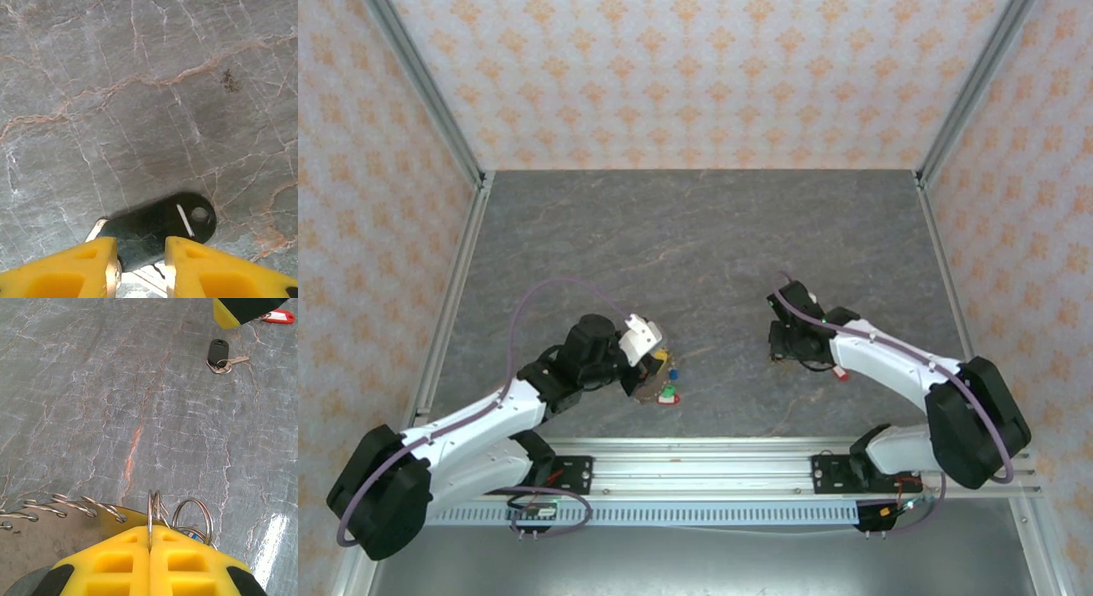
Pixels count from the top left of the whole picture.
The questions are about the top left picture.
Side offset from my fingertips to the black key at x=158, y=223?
0.7 centimetres right.
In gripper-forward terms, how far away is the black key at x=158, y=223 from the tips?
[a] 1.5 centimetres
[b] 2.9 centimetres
b
